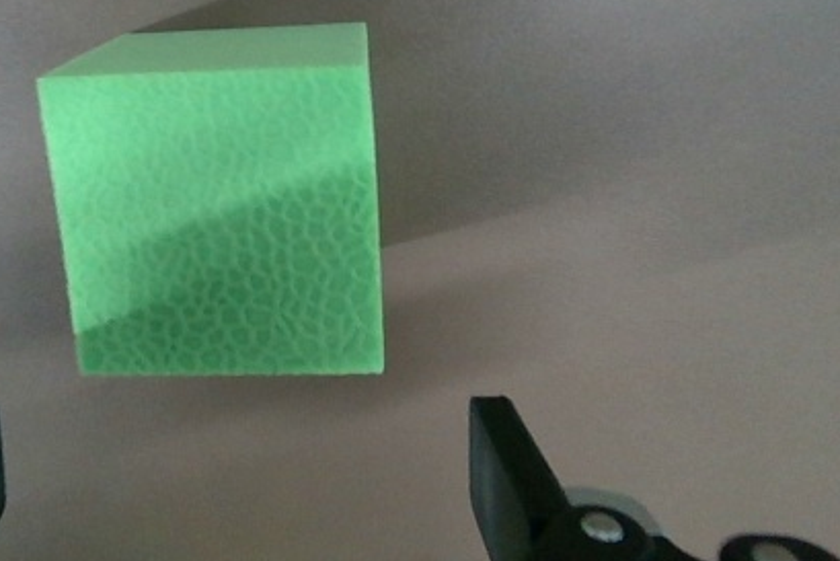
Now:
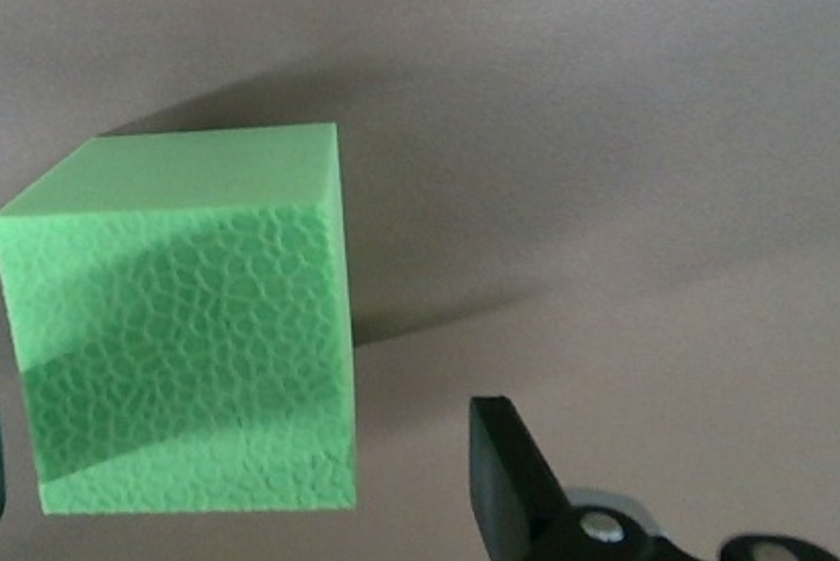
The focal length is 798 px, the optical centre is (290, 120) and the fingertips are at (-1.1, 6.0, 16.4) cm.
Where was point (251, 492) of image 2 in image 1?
[284, 355]
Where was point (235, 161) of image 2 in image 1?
[269, 44]
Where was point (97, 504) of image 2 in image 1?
[134, 365]
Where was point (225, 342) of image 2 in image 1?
[261, 204]
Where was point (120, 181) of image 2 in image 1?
[160, 57]
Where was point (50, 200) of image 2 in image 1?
[94, 67]
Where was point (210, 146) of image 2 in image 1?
[244, 37]
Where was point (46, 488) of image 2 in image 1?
[82, 351]
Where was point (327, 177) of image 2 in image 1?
[361, 53]
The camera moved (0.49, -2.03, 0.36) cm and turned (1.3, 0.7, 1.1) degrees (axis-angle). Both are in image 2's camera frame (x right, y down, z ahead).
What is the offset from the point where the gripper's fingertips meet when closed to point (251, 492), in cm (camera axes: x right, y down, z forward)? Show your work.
Match in image 1: (284, 355)
Lens distortion: small
Corrected for the turn = (284, 355) rotated by (-1.3, -0.7, -1.1) degrees = (279, 375)
Parallax in y = 375 − 492 = -117 px
Pixels from centre = 375 − 120 = 255 px
Depth = (focal length × move down − pixels from centre × move ahead) ÷ parallax = (798 × (-2.03) − 255 × 0.36) ÷ (-117) = (-1619.94 − 91.8) ÷ (-117) = -1711.74 ÷ (-117) = 14.6 cm
Right of the camera = (x − centre x) × depth ÷ focal length = (251 − 290) × 14.6 ÷ 798 = -0.7 cm
Down from the camera = (y − centre y) × depth ÷ focal length = (492 − 120) × 14.6 ÷ 798 = 6.8 cm
Offset = (right, down, depth) − fingertips = (-0.7, 6.8, 14.6) − (-1.1, 6.0, 16.4) = (0.4, 0.8, -1.8) cm
Between the fingers? yes
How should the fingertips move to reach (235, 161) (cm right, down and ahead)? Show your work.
Match in image 1: (269, 44)
Lens distortion: small
Corrected for the turn = (269, 44) rotated by (-1.3, -0.7, -1.1) degrees = (258, 63)
Parallax in y = 63 − 161 = -98 px
Pixels from centre = 63 − 120 = -57 px
Depth = (focal length × move down − pixels from centre × move ahead) ÷ parallax = (798 × (-2.03) − (-57) × 0.36) ÷ (-98) = (-1619.94 − (-20.52)) ÷ (-98) = -1599.42 ÷ (-98) = 16.3 cm
Right of the camera = (x − centre x) × depth ÷ focal length = (235 − 290) × 16.3 ÷ 798 = -1.1 cm
Down from the camera = (y − centre y) × depth ÷ focal length = (161 − 120) × 16.3 ÷ 798 = 0.8 cm
Offset = (right, down, depth) − fingertips = (-1.1, 0.8, 16.3) − (-1.1, 6.0, 16.4) = (0.0, -5.2, -0.1) cm
Between the fingers? no
